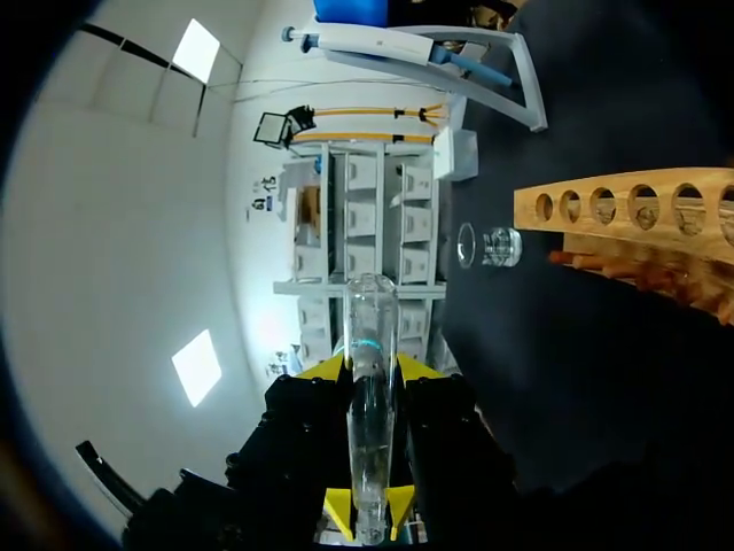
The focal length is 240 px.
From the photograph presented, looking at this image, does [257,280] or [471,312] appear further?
[257,280]

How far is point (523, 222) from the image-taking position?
0.173 m

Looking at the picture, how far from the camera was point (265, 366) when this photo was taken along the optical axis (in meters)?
2.717

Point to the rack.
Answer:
[619, 207]

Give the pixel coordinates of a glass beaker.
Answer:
(493,243)

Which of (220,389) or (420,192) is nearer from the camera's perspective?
(420,192)

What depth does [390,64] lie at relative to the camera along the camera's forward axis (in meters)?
0.196

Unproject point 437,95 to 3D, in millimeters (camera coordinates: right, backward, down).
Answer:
(653, -1895, -1709)

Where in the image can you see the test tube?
(367, 346)

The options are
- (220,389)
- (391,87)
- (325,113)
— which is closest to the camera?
(325,113)

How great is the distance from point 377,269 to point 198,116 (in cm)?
224.6

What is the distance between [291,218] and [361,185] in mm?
625

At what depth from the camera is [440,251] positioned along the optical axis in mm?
2033

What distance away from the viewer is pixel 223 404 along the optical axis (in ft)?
6.868

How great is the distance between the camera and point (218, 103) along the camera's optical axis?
1.723 meters

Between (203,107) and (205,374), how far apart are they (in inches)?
104.00

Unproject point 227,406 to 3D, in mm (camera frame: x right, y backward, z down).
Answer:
(-1725, -2170, 1660)

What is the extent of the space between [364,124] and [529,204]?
7.414 ft

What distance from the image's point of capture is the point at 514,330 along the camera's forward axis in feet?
1.013

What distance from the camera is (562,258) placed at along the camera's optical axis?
0.460 feet
